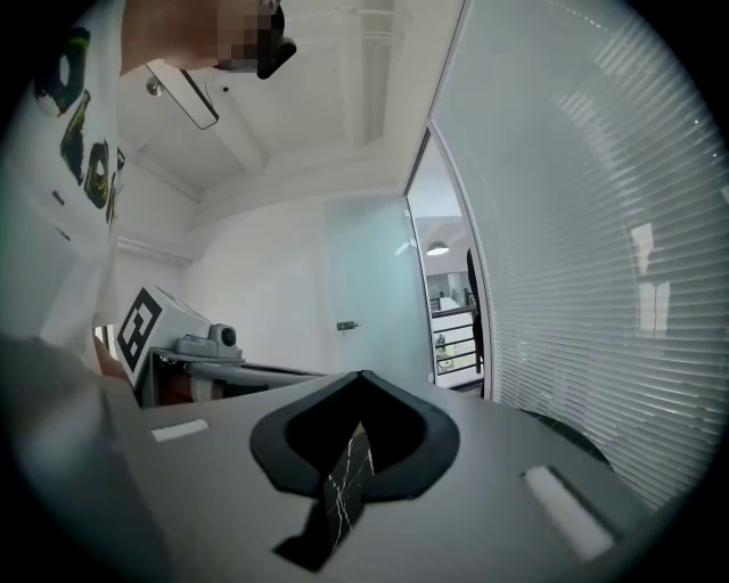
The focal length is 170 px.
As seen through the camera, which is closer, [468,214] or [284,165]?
[468,214]

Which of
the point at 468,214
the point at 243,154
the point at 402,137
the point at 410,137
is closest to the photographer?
the point at 468,214

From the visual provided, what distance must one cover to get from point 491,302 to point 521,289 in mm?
189

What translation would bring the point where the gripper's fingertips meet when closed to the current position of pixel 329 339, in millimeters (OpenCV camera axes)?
(-335, 463, 1513)

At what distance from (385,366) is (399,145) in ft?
7.383

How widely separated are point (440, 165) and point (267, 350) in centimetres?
256.1

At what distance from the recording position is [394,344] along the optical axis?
1610mm

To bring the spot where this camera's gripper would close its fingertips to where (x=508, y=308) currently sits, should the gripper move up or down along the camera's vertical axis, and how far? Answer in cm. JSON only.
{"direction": "down", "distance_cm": 3.7}

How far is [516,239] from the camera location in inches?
20.71

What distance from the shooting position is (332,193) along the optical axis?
5.903 ft

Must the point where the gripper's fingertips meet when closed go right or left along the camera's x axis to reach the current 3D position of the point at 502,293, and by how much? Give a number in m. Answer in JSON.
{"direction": "right", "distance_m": 0.616}

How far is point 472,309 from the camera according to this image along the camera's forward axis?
1939 millimetres

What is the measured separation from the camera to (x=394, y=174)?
6.022 feet

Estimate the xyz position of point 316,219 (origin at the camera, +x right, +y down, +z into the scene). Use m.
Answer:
(-0.528, -0.737, 1.759)

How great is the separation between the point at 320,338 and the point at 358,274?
73.1 centimetres

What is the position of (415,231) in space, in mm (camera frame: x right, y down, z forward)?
(535, -589, 1742)

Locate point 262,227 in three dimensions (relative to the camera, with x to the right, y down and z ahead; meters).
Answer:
(-1.180, -0.692, 1.759)

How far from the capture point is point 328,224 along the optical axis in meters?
1.748

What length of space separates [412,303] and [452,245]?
6.858 ft

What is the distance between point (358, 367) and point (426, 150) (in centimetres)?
200.7

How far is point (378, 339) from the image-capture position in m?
1.615

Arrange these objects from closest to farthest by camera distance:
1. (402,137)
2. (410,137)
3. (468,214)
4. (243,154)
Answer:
(468,214) < (410,137) < (402,137) < (243,154)

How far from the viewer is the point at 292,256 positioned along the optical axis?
171.4 cm

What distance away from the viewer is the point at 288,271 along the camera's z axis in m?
1.697

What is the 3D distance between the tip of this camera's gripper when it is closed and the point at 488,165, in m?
0.932

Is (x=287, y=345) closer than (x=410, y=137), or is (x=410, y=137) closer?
(x=410, y=137)

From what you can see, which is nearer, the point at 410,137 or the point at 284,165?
the point at 410,137
